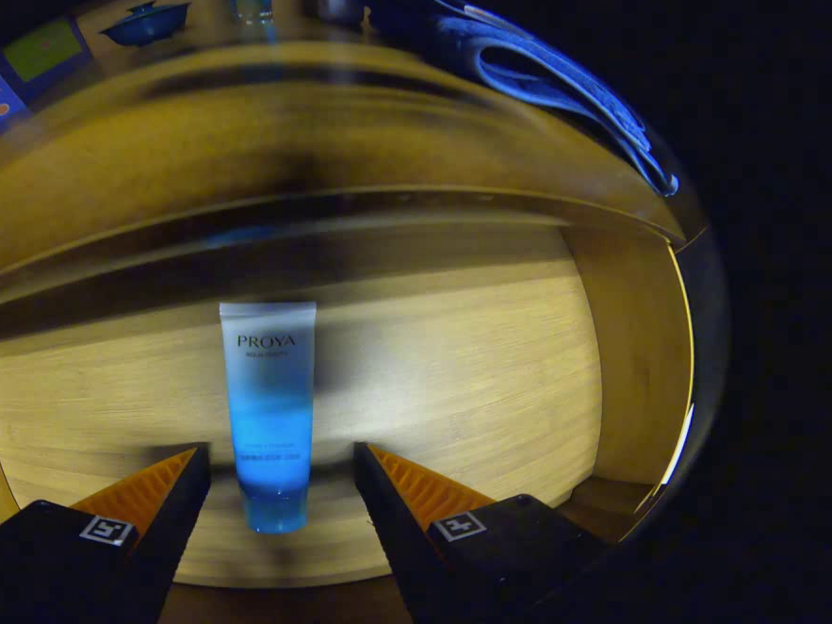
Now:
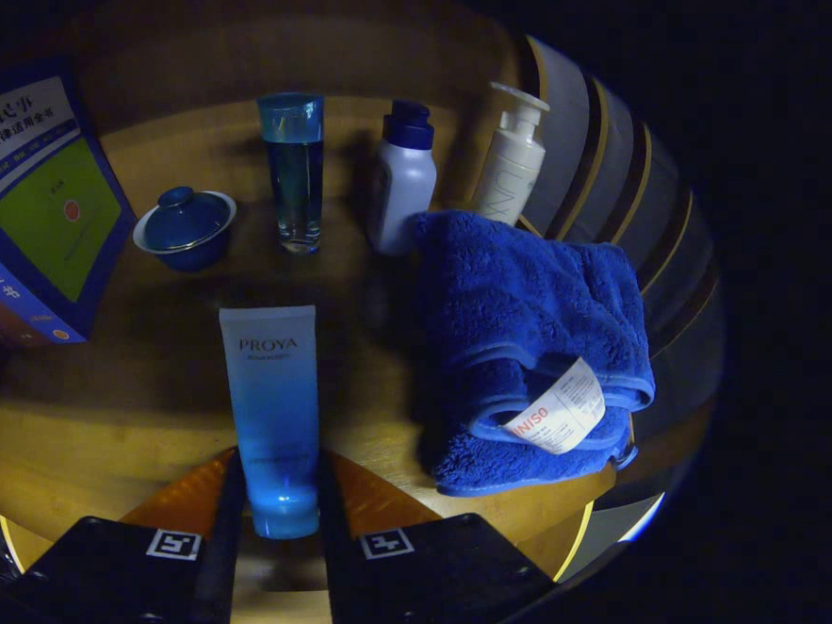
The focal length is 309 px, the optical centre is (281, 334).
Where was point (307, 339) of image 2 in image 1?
moved
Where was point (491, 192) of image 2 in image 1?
out of view
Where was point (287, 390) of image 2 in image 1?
moved
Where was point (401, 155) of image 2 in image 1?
out of view
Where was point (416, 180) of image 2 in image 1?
out of view
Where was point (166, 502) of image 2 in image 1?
on the gripper
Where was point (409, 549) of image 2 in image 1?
on the gripper
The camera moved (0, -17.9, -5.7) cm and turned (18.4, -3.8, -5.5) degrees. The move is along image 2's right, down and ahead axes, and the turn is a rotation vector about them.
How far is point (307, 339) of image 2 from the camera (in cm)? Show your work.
In image 1: it moved, so can't triangulate
Depth ≈ 11.1 cm
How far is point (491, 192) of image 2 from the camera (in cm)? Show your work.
In image 1: out of view, so can't triangulate
Depth ≈ 16.7 cm
